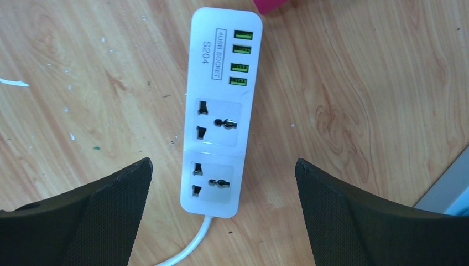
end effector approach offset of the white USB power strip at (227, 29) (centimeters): 7.4
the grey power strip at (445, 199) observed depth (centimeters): 19.0
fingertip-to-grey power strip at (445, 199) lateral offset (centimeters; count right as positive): 17.7
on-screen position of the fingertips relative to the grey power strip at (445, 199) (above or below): above
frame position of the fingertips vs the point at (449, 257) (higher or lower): higher
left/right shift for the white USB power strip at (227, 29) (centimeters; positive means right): 0.2
